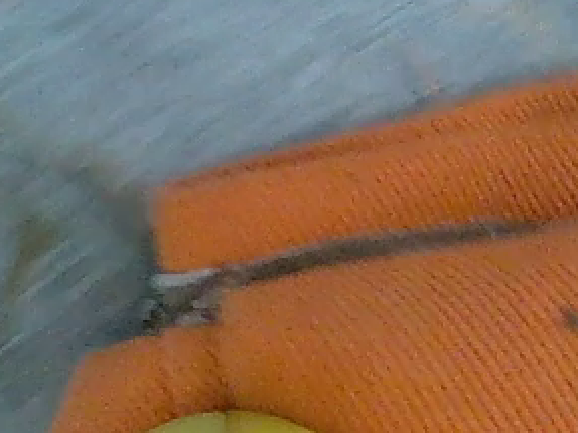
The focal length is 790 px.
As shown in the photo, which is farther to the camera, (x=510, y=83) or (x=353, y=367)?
(x=510, y=83)

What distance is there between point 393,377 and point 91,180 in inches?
1.77

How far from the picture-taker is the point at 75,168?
0.100 meters

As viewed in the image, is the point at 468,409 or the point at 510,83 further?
the point at 510,83

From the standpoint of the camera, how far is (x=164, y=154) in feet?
0.339

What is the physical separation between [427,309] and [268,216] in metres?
0.024

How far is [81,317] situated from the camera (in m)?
0.104

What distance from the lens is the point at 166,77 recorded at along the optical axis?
0.101 meters

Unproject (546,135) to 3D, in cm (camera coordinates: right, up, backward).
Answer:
(3.5, 1.1, -11.0)

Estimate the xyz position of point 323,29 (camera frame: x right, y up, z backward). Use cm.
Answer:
(0.5, 2.5, -10.6)

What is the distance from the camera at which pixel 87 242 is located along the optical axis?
10.3 cm

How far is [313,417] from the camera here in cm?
8.8

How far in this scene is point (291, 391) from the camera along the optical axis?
89 mm

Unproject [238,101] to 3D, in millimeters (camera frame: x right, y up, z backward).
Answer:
(-7, 15, -105)

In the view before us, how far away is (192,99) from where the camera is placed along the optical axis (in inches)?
4.05

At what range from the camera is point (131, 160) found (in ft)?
0.335

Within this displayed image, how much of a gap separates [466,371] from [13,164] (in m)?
0.059

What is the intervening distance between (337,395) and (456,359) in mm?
13

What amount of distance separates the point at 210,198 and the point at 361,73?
2.7 cm
